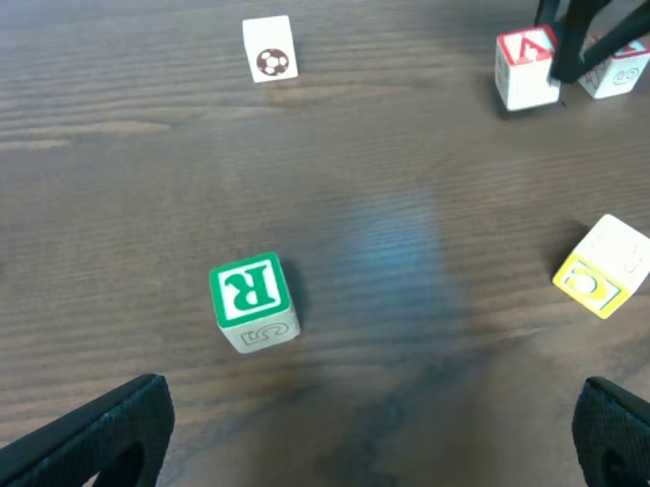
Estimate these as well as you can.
Q: For the yellow-sided block located at (581, 280) to switch to the other side of the gripper, must it move right or left in the camera's view?
A: Left.
Q: If you index the photo as a matrix with rows counted from the top, does the soccer-ball block located at (612, 79) sit in an earlier row than the yellow-sided block located at (581, 280)?
A: Yes.
Q: With pixel x growing to the right, is the yellow-sided block located at (581, 280)'s x-coordinate larger or smaller than the gripper's in the camera image?
A: Larger.
